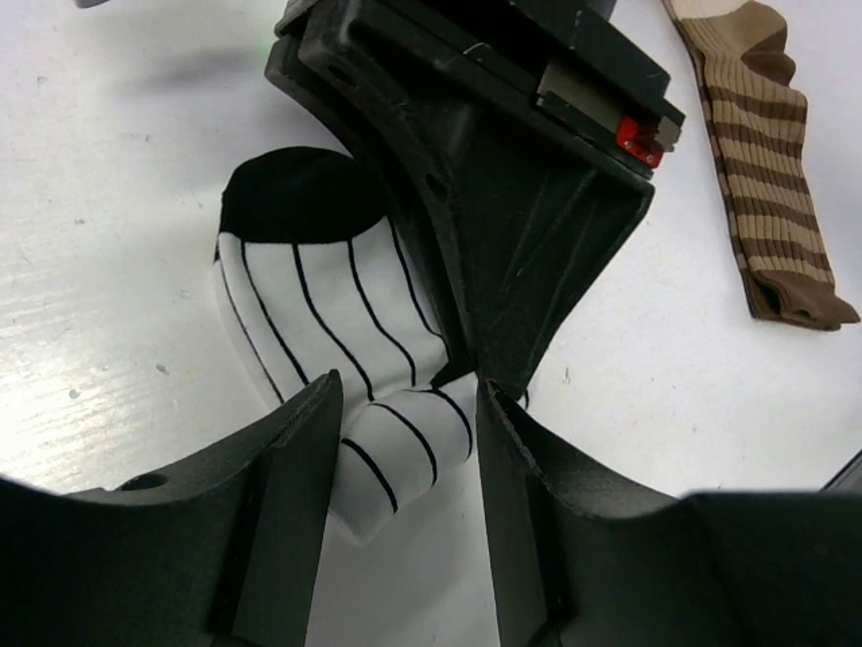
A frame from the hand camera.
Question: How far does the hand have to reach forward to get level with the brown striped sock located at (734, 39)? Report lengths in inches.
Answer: 10.5 in

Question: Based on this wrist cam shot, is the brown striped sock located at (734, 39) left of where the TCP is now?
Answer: no

